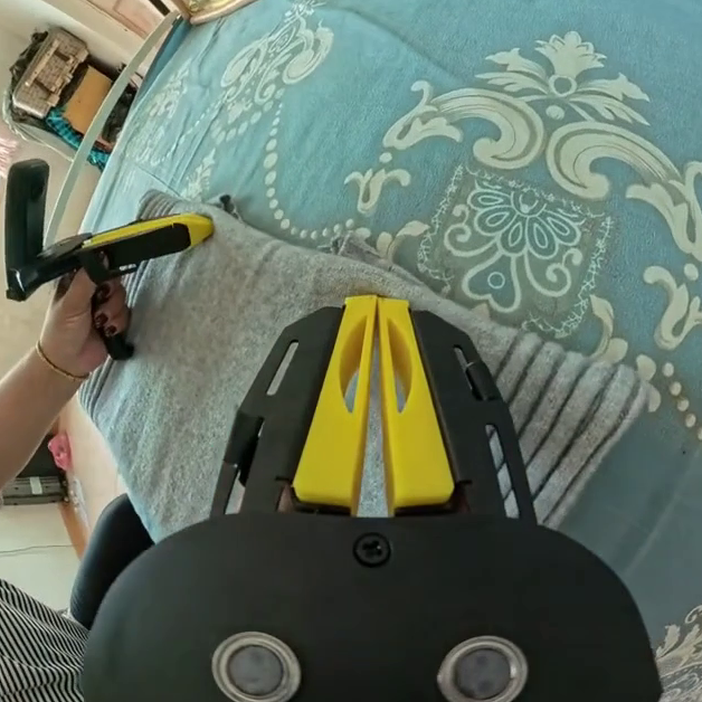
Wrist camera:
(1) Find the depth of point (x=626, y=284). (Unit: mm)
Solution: The depth is 131mm.
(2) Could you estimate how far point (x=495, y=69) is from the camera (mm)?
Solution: About 161mm from the camera.
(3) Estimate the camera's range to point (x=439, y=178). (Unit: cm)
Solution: The camera is 18.8cm from point (x=439, y=178).
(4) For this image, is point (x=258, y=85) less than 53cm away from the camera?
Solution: Yes
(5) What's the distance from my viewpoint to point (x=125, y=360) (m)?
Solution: Somewhere near 0.331m.
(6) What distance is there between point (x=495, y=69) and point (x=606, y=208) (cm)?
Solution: Straight line: 14.4cm.
